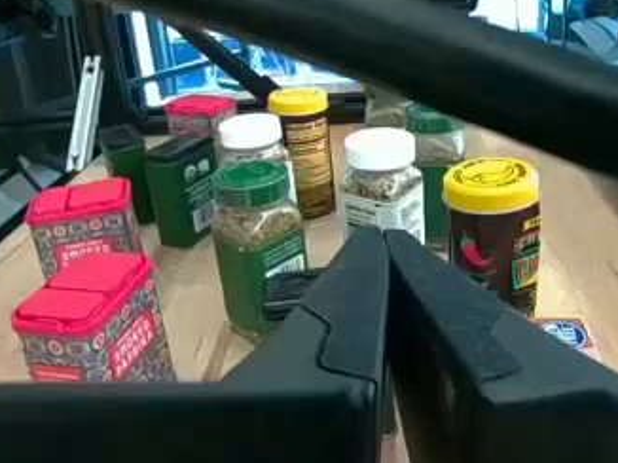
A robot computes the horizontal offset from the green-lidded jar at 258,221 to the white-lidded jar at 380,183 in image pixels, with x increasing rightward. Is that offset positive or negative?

positive

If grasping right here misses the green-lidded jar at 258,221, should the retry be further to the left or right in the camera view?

left

